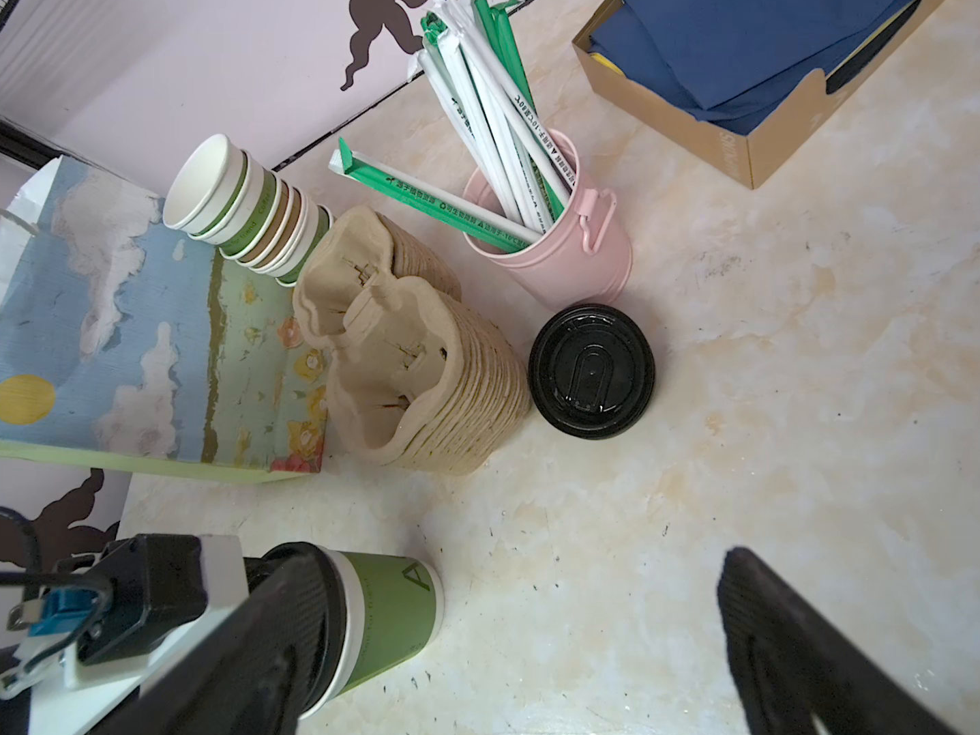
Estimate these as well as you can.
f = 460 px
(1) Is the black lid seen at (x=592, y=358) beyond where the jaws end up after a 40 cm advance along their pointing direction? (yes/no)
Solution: no
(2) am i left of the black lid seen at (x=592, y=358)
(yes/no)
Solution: yes
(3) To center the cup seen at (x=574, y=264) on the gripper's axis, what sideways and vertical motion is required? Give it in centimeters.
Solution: The gripper should go 4.3 cm to the right and 2.7 cm down.
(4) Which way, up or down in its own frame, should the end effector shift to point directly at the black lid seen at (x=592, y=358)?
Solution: It's down.
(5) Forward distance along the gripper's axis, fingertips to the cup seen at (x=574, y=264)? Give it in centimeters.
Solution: About 23.7 cm.
